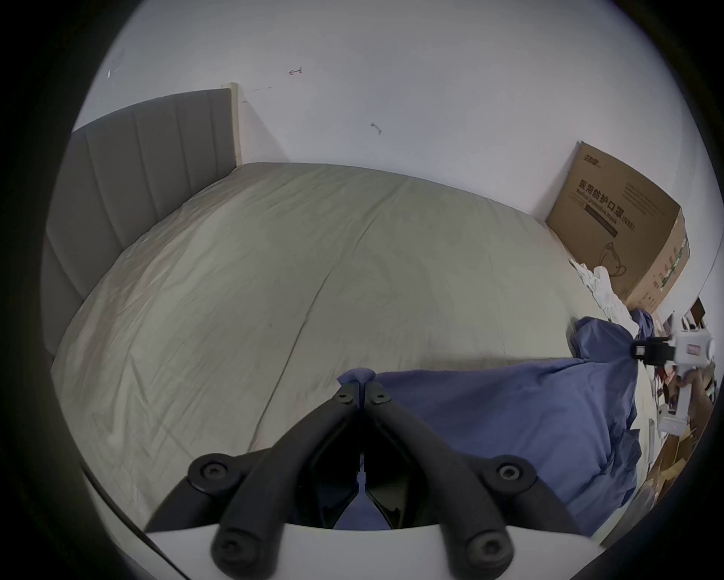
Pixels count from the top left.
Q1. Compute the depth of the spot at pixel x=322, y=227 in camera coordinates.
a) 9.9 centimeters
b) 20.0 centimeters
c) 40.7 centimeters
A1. c

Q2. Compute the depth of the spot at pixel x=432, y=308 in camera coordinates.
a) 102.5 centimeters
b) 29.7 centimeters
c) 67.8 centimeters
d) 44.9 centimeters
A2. b

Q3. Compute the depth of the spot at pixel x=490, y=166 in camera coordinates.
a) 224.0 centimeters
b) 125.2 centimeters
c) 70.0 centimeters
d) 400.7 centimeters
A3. c

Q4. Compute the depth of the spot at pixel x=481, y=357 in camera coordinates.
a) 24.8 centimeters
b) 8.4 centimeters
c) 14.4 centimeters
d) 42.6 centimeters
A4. a

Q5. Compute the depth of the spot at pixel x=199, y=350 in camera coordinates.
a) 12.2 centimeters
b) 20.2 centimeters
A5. b

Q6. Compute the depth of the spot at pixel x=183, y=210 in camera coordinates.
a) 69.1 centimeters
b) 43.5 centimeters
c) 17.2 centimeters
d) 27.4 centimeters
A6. b

